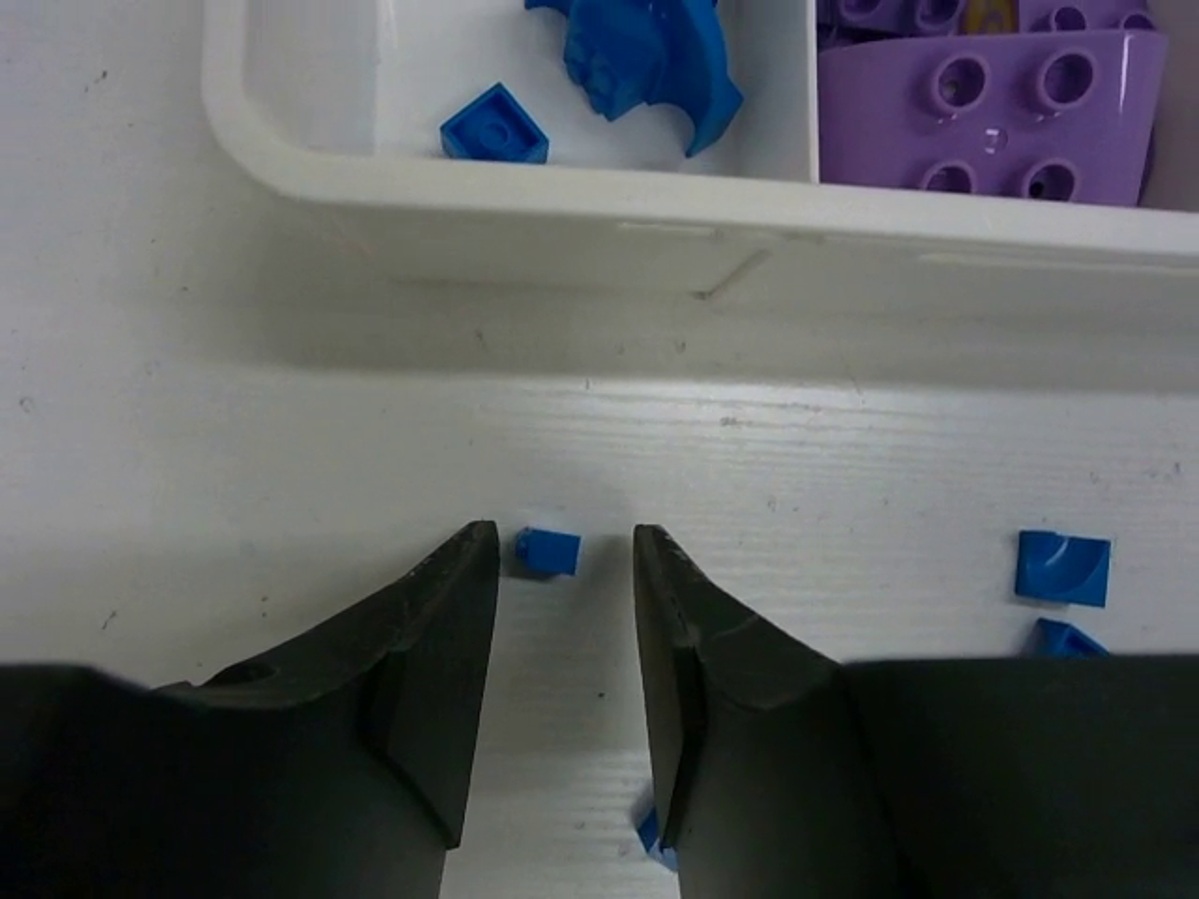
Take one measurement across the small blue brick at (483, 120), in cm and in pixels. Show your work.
Physical span ≈ 1.7 cm
Edges: (449, 119), (537, 124)
Apparent span = √((537 − 449)² + (124 − 119)²) = 88 px
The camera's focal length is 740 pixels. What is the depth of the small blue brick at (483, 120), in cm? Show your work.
Depth = focal length × physical span ÷ apparent span = 740 × 1.7 ÷ 88 = 14.3 cm
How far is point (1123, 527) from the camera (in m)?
0.177
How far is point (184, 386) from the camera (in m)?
0.146
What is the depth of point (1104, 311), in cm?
16.2
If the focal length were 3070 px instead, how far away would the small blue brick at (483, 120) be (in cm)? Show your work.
Depth = focal length × physical span ÷ apparent span = 3070 × 1.7 ÷ 88 = 59.3 cm
